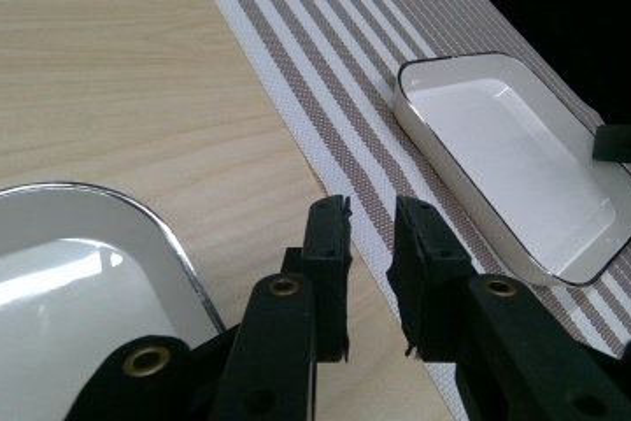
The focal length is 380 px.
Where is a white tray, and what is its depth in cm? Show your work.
Position in the image: (556, 206)
Edge pixels: (418, 61), (607, 261)
Apparent span = √((607 − 418)² + (261 − 61)²) = 275 px
Actual span ≈ 16.6 cm
Depth = focal length × actual span / apparent span = 380 × 16.6 / 275 = 22.9 cm
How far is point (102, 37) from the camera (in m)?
0.170
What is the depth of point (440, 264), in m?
0.073
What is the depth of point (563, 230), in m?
0.227
